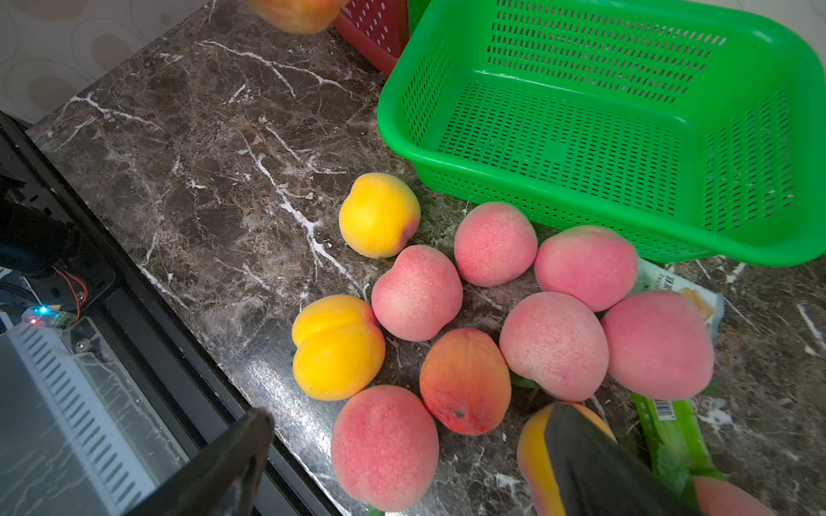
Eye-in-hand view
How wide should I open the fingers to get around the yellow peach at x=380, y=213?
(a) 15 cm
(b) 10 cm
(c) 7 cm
c

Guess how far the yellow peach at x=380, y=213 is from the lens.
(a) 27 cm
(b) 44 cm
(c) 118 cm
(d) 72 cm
a

